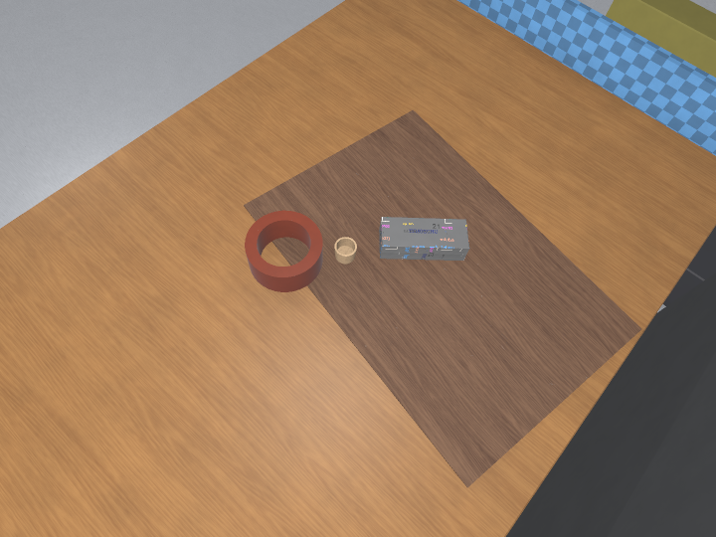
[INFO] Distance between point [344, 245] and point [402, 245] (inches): 3.5 inches
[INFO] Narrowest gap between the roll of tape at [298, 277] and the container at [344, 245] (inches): 0.7 inches
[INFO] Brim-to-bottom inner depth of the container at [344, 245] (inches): 0.8 inches
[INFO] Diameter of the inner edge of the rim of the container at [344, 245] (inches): 1.1 inches
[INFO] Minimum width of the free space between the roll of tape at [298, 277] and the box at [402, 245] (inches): 3.4 inches
